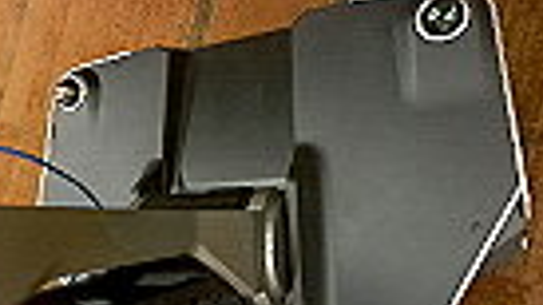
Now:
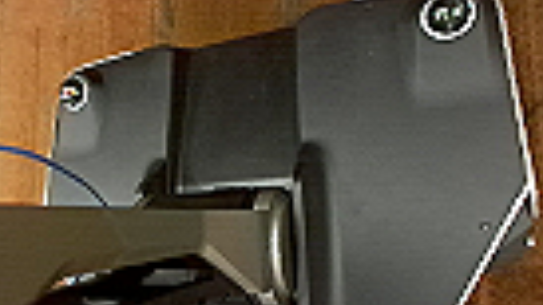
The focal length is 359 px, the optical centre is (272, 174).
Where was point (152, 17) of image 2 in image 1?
out of view
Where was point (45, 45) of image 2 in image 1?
out of view
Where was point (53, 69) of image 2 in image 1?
out of view
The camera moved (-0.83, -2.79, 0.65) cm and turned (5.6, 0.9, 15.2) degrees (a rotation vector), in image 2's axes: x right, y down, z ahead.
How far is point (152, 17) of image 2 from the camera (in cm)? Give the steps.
Same point in image 1: out of view, so can't triangulate
Estimated depth ≈ 87.6 cm
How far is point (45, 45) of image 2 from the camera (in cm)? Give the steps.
Same point in image 1: out of view, so can't triangulate
Estimated depth ≈ 100.2 cm
